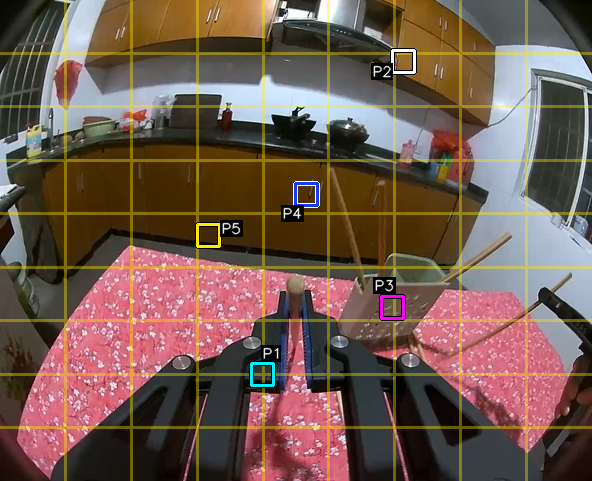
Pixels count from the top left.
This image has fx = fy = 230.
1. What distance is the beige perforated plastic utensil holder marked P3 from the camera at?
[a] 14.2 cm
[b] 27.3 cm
[b] 27.3 cm
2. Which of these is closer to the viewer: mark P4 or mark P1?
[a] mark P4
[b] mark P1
[b] mark P1
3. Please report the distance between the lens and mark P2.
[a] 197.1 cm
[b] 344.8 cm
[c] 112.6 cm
[c] 112.6 cm
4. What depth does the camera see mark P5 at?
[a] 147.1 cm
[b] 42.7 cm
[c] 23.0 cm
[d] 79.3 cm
[a] 147.1 cm
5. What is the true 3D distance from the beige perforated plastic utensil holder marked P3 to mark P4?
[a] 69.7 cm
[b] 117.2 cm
[b] 117.2 cm
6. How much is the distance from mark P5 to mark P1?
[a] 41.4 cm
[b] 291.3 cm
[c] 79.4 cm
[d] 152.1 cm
[d] 152.1 cm
